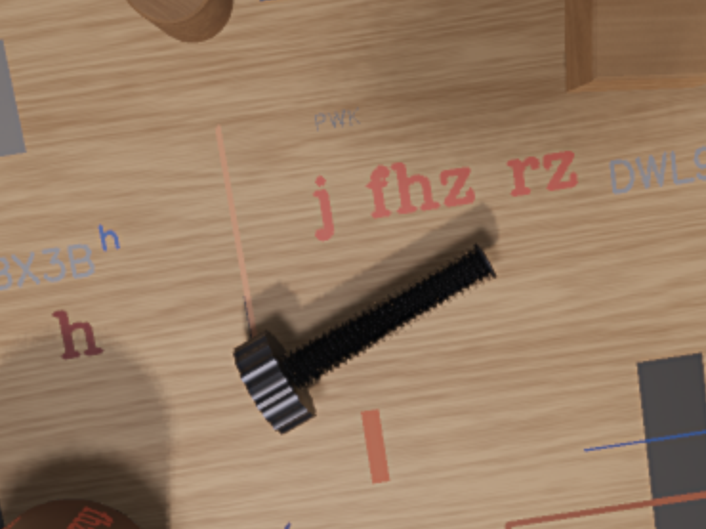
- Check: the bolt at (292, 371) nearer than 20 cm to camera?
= no
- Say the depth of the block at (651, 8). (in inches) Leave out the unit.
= 13.5
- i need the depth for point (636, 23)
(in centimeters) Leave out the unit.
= 34.4
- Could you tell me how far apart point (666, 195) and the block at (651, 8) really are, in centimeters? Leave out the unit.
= 8.3
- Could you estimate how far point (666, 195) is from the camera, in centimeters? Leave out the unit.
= 39.7
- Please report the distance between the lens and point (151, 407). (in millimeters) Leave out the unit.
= 407
